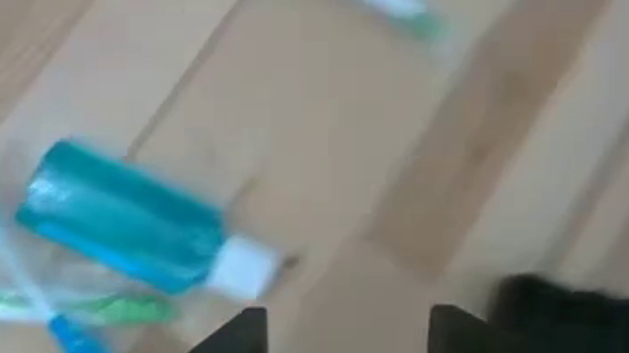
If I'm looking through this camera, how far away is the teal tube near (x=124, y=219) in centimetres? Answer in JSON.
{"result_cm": 20.3}

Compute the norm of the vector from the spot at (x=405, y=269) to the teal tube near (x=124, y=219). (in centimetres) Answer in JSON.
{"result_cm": 11.4}

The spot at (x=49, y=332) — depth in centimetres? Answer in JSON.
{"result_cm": 21.2}

